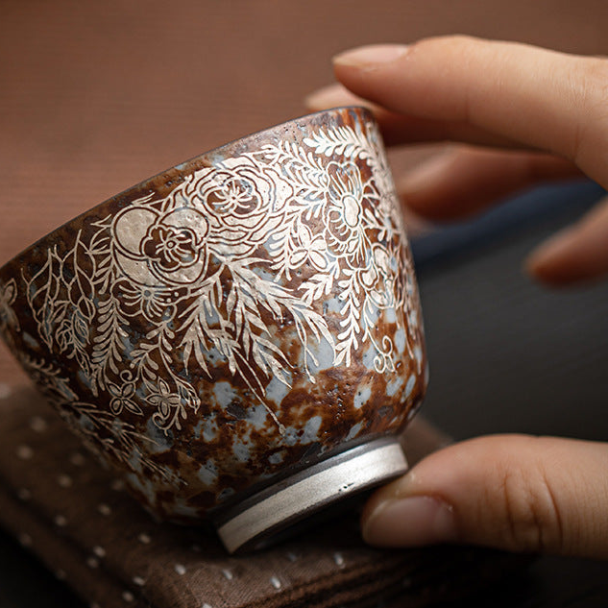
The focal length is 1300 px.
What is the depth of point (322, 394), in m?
0.222
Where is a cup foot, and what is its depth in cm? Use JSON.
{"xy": [310, 494], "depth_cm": 22.9}
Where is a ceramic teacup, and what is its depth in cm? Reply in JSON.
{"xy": [232, 327], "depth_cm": 21.6}
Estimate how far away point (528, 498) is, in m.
0.235
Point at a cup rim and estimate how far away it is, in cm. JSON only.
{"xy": [178, 173], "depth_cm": 21.3}
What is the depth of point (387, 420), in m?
0.234
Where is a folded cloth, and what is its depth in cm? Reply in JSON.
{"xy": [190, 565], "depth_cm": 24.3}
